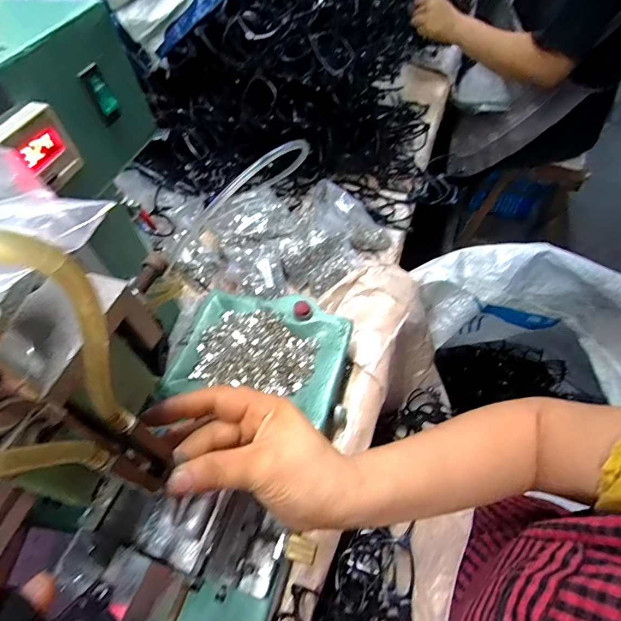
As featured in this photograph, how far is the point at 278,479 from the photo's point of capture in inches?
9.31

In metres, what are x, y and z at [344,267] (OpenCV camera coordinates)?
(0.049, -0.064, 0.583)

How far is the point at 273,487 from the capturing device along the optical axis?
9.33 inches

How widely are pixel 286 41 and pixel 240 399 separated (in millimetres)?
667

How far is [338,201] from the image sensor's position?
1.947 feet

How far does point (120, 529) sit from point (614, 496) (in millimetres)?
315

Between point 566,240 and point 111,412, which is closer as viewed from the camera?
point 111,412

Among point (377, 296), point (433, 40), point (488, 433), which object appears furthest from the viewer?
point (433, 40)

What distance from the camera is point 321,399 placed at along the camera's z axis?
1.387 feet

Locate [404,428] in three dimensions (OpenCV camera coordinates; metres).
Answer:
(0.160, 0.201, 0.683)

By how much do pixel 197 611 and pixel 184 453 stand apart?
0.624ft

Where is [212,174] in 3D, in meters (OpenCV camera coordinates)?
(-0.184, -0.254, 0.738)

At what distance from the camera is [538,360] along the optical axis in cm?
132.5

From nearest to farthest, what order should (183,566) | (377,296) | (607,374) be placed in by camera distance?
(183,566) → (377,296) → (607,374)

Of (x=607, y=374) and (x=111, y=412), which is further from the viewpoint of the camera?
(x=607, y=374)

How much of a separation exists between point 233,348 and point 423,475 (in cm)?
26.2

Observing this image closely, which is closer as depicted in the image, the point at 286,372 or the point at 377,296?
the point at 286,372

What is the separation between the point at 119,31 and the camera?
0.565 metres

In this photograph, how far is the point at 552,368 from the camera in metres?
1.325

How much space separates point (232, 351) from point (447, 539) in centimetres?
32.8

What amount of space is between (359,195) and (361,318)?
1.017 feet

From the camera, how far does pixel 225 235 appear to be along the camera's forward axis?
60.9 cm

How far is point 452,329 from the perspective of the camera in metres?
0.755
